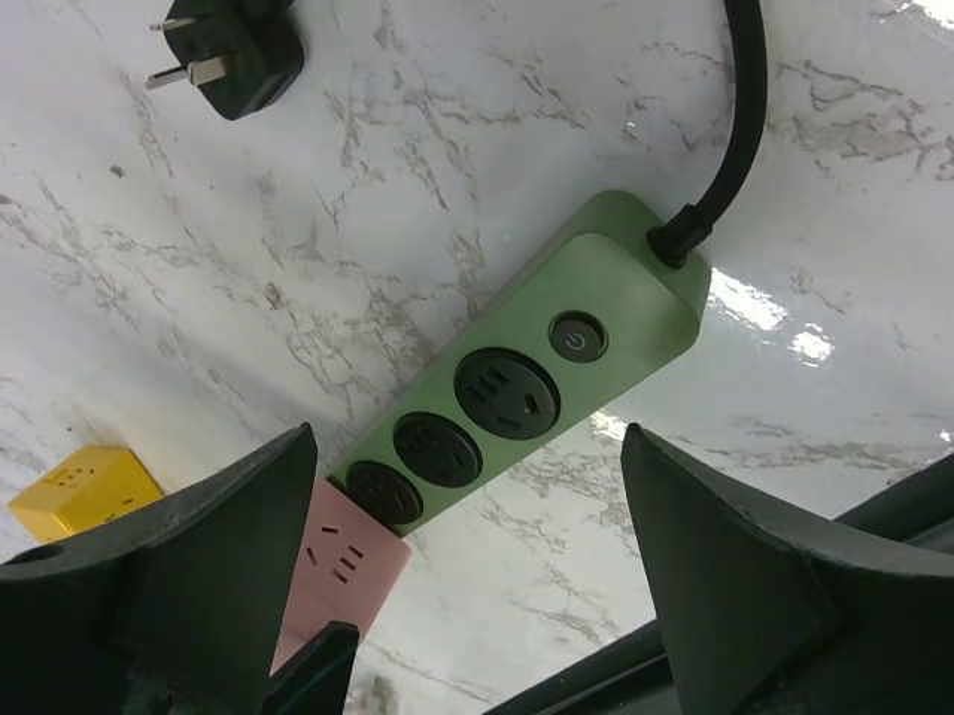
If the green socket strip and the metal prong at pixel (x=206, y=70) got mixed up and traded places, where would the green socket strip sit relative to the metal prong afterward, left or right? left
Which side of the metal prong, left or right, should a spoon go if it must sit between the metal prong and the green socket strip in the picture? right
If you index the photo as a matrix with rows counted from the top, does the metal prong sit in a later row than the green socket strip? no
